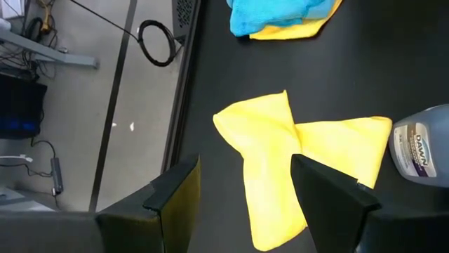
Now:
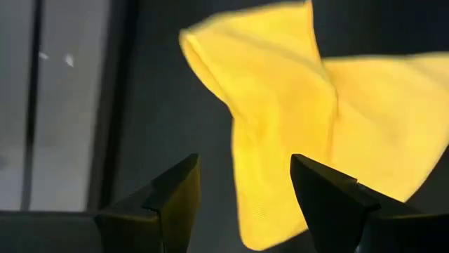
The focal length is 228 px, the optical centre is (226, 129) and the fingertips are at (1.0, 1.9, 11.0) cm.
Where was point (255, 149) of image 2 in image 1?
[255, 177]
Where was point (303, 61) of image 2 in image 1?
[280, 125]
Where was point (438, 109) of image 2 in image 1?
[363, 149]
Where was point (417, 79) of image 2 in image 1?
[349, 132]
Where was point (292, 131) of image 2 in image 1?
[275, 165]
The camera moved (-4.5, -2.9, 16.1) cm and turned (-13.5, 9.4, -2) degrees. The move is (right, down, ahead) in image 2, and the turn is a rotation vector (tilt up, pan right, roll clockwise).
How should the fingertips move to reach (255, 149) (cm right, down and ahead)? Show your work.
In image 1: (255, 177)
Lens distortion: small
Without the rotation = (255, 177) rotated by (13.5, -9.4, 2) degrees = (216, 123)
Disparity in x = 216 - 255 = -39 px
Pixels from centre = 216 - 226 = -10 px
Depth = (focal length * move right - pixels from centre * move ahead) / disparity = (228 * (-4.5) - (-10) * 16.1) / (-39) = (-1026 - (-161)) / (-39) = -865 / (-39) = 22.2 cm
Right of the camera = (x - centre x) * depth / focal length = (255 - 226) * 22.2 / 228 = 2.8 cm
Down from the camera = (y - centre y) * depth / focal length = (149 - 129) * 22.2 / 228 = 1.9 cm
From the fingertips = (right, down, depth) - fingertips = (2.8, 1.9, 22.2) - (1.0, 1.9, 11.0) = (1.8, 0.0, 11.2) cm
Would the fingertips close on that exact spot? no
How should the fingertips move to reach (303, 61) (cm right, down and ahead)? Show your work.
In image 1: (280, 125)
Lens distortion: small
Without the rotation = (280, 125) rotated by (13.5, -9.4, 2) degrees = (244, 72)
Disparity in x = 244 - 303 = -59 px
Pixels from centre = 244 - 226 = 18 px
Depth = (focal length * move right - pixels from centre * move ahead) / disparity = (228 * (-4.5) - 18 * 16.1) / (-59) = (-1026 - 289.8) / (-59) = -1315.8 / (-59) = 22.3 cm
Right of the camera = (x - centre x) * depth / focal length = (303 - 226) * 22.3 / 228 = 7.5 cm
Down from the camera = (y - centre y) * depth / focal length = (61 - 129) * 22.3 / 228 = -6.7 cm
From the fingertips = (right, down, depth) - fingertips = (7.5, -6.7, 22.3) - (1.0, 1.9, 11.0) = (6.5, -8.6, 11.3) cm
Would the fingertips close on that exact spot? no
